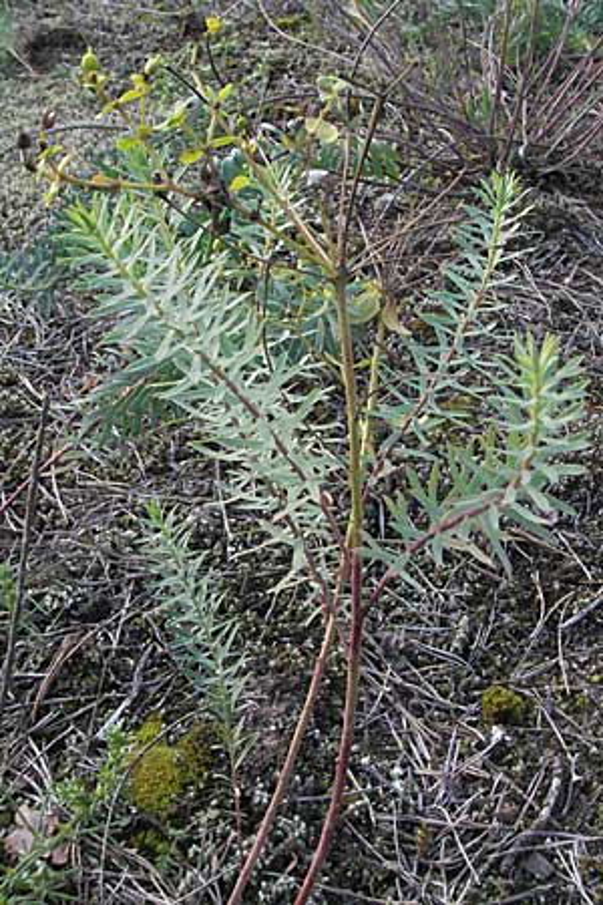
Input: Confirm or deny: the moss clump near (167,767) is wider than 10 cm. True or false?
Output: False
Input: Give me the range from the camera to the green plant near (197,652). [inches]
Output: 35.6 in
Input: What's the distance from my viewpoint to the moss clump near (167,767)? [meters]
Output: 0.951 m
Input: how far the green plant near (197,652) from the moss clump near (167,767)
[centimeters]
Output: 8.4 cm
